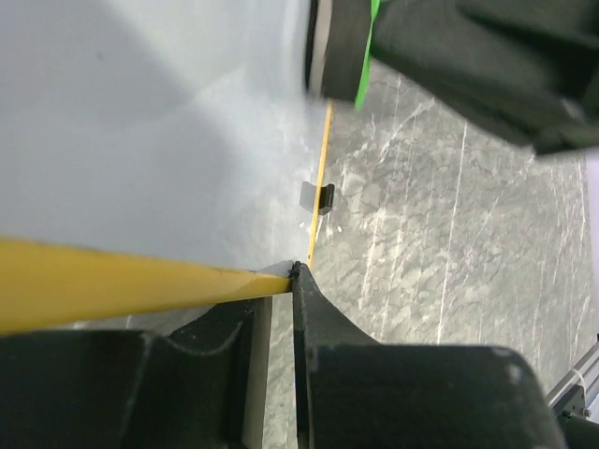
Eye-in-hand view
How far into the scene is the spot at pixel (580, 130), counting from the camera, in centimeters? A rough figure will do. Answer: approximately 12 cm
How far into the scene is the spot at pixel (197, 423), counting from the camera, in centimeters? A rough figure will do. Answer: approximately 4 cm
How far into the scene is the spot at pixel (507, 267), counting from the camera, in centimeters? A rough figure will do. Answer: approximately 41 cm
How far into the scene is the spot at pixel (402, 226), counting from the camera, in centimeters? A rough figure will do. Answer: approximately 29 cm
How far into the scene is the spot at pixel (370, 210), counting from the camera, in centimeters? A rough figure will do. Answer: approximately 27 cm
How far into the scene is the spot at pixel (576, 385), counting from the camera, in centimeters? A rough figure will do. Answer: approximately 53 cm
